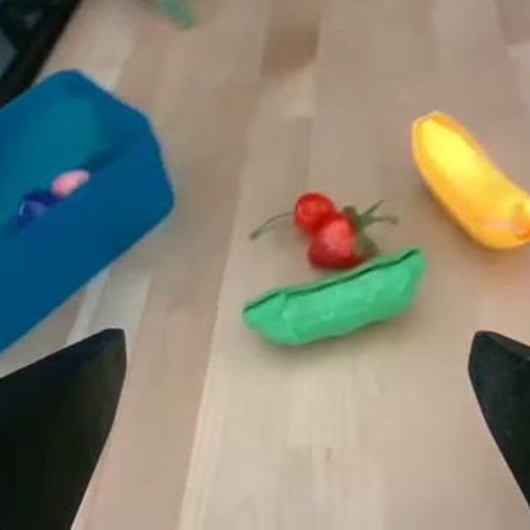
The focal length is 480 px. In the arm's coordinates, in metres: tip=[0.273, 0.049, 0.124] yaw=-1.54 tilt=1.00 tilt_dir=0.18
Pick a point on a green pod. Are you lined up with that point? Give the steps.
Green pod: at (304, 314)
Spot straight below the gripper: (347, 477)
Gap right in the picture ≈ -0.012 m
Gap up in the picture ≈ 0.070 m
Picture right, in the arm's axes = (cos(yaw), sin(yaw)) = (cos(-1.54), sin(-1.54)) = (0.031, -1.000)
Picture up, in the arm's axes = (-sin(yaw), cos(yaw)) = (1.000, 0.031)
Move = gap right · picture right + gap up · picture up = -0.012 · (0.031, -1.000) + 0.070 · (1.000, 0.031) = (0.070, 0.014) m
Target = tip + move = (0.273, 0.049) + (0.070, 0.014) = (0.343, 0.063) m
Distance to move = √(0.070² + 0.014²) = 0.071 m
Lined up (within 0.02 m)? 0.071 ≥ 0.02, so no
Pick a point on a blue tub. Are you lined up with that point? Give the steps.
Blue tub: at (65, 127)
Spot straight below the gripper: (347, 477)
Gap right in the picture ≈ -0.183 m
Gap up in the picture ≈ 0.253 m
Picture right, in the arm's axes = (cos(yaw), sin(yaw)) = (cos(-1.54), sin(-1.54)) = (0.031, -1.000)
Picture up, in the arm's axes = (-sin(yaw), cos(yaw)) = (1.000, 0.031)
Move = gap right · picture right + gap up · picture up = -0.183 · (0.031, -1.000) + 0.253 · (1.000, 0.031) = (0.247, 0.191) m
Target = tip + move = (0.273, 0.049) + (0.247, 0.191) = (0.520, 0.240) m
Distance to move = √(0.247² + 0.191²) = 0.312 m
Lined up (within 0.02 m)? 0.312 ≥ 0.02, so no
